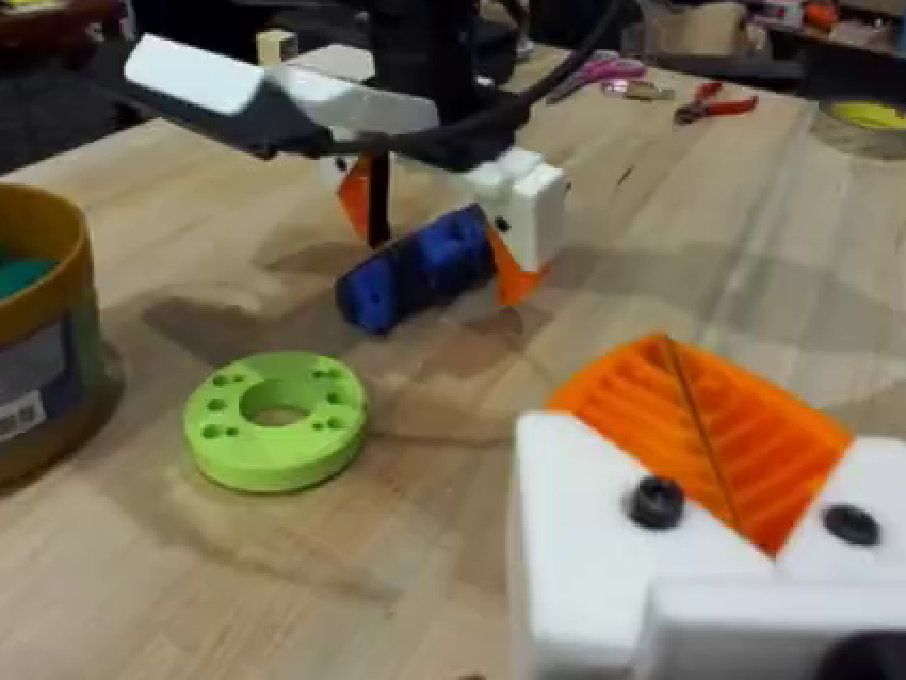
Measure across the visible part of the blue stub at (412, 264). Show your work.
Actual span: about 4.9 cm
Opposite edges: (399, 240), (435, 305)
Apparent span = sqrt((435 - 399)^2 + (305 - 240)^2) = 74 px
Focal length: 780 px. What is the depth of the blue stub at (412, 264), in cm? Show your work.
Depth = focal length * actual span / apparent span = 780 * 4.9 / 74 = 51.6 cm
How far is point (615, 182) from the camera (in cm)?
67.8
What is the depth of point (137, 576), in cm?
32.2
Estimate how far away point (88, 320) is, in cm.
36.2
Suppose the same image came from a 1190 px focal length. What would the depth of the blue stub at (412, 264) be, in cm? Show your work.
Depth = focal length * actual span / apparent span = 1190 * 4.9 / 74 = 78.8 cm
